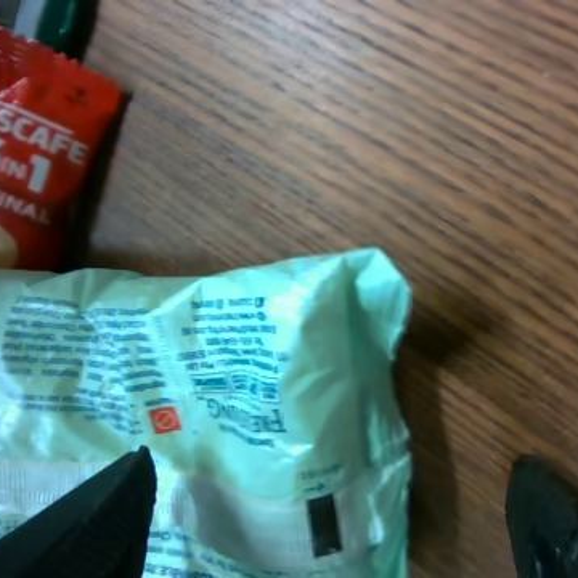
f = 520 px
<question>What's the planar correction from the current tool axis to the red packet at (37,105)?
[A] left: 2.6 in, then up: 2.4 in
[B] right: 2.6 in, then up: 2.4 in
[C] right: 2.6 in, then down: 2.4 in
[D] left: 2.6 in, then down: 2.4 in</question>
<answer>[A]</answer>
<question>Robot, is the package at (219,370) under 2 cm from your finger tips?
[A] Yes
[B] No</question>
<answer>[B]</answer>
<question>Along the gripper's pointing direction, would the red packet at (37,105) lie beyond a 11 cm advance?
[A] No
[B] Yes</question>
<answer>[A]</answer>
